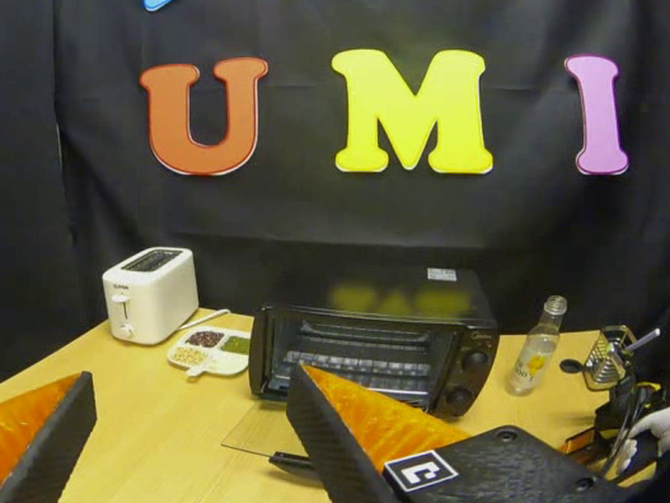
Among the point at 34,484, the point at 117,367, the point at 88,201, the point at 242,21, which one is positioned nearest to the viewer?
the point at 34,484

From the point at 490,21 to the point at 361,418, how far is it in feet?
3.036

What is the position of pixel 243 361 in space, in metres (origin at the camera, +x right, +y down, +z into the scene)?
(-0.145, 0.215, 0.664)

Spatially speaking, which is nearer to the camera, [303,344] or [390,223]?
[303,344]

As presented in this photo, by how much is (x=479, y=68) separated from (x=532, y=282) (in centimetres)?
52.4

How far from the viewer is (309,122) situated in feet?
2.655

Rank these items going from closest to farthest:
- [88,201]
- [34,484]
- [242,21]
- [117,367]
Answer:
[34,484] → [117,367] → [242,21] → [88,201]

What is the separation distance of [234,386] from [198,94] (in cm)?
67.8

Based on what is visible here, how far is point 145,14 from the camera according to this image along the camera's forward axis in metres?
0.721

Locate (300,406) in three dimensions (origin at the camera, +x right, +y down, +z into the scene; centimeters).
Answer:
(-0.9, 6.5, 14.2)

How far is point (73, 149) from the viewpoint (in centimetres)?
81.2

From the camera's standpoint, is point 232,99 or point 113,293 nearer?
point 113,293

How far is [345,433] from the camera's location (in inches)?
4.30

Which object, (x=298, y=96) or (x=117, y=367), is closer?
(x=117, y=367)

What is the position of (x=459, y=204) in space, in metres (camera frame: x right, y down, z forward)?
(0.266, -0.101, 0.822)

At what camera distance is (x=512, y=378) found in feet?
1.945

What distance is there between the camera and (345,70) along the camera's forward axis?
2.529 ft

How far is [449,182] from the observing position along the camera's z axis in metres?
0.815

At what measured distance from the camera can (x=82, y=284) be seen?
940mm

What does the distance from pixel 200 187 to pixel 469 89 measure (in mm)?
646

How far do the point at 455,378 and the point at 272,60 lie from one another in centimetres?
75.0

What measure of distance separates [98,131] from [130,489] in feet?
2.811

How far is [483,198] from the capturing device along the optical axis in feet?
2.669
